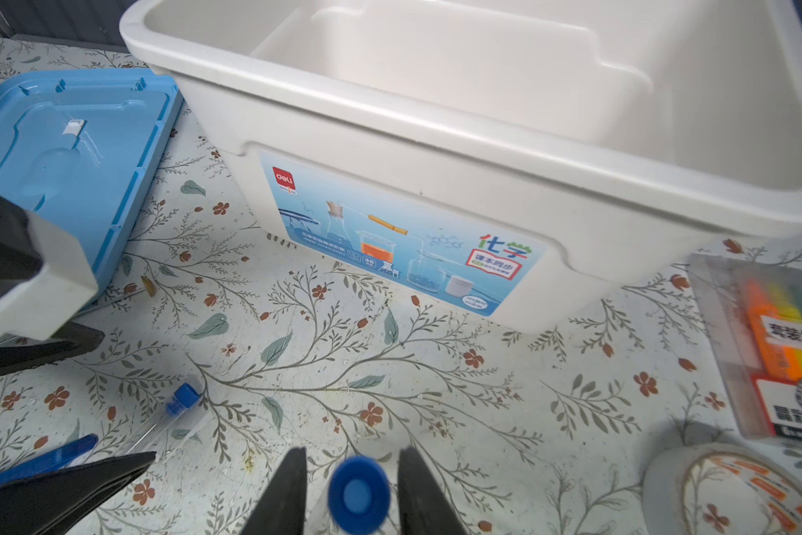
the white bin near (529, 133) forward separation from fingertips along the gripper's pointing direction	7 cm
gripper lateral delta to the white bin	7 cm to the right
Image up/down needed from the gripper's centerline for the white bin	up
